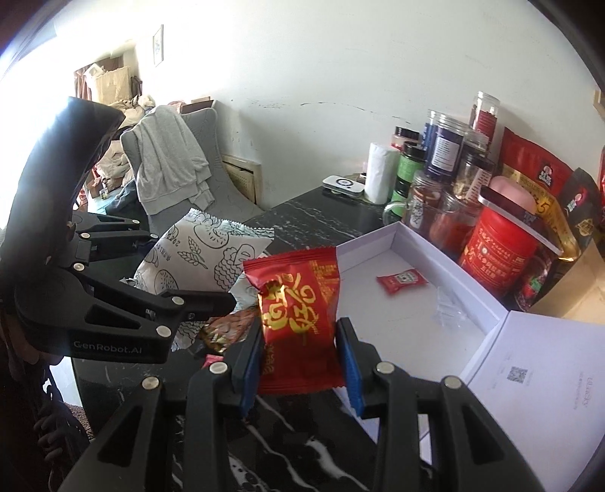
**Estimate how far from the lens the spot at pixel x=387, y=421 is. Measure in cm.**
5.2 cm

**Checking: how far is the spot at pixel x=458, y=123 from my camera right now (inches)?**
10.8 in

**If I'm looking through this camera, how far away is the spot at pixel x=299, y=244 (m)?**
0.410 m

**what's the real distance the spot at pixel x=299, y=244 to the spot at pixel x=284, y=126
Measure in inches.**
23.7 in

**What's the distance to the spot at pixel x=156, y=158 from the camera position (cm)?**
73.4 cm

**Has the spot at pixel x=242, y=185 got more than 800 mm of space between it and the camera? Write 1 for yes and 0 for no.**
1

